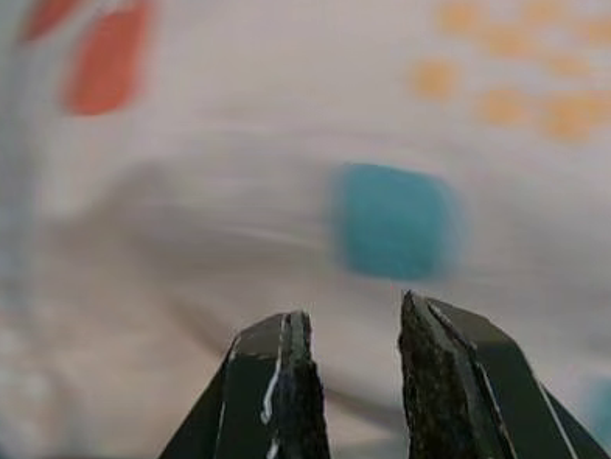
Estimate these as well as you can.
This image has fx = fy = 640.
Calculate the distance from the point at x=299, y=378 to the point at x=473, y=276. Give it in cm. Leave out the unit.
17.6
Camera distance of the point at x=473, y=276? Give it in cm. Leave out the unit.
24.2
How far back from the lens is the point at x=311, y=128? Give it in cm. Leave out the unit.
24.1
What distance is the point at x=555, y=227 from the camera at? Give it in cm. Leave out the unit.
23.0
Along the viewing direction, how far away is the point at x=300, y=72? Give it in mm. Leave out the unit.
242
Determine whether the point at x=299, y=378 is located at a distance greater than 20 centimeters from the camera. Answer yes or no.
no
